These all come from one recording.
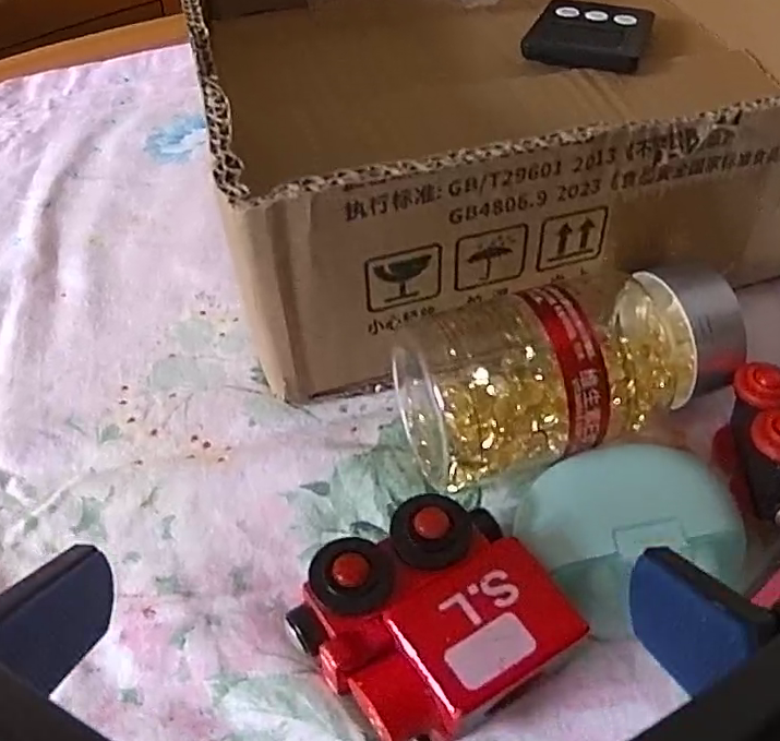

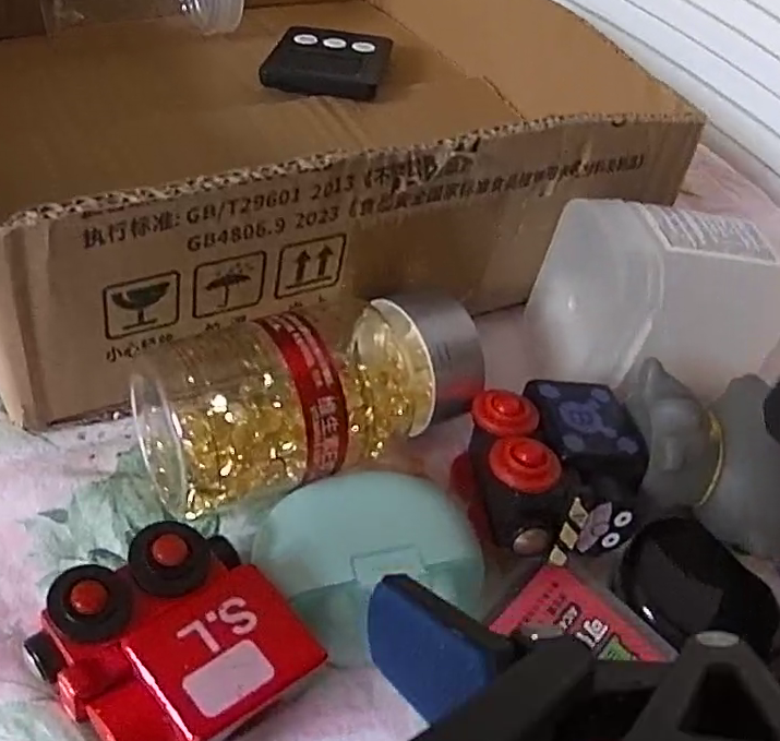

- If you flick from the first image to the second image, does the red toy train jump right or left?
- left
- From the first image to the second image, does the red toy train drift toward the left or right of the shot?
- left
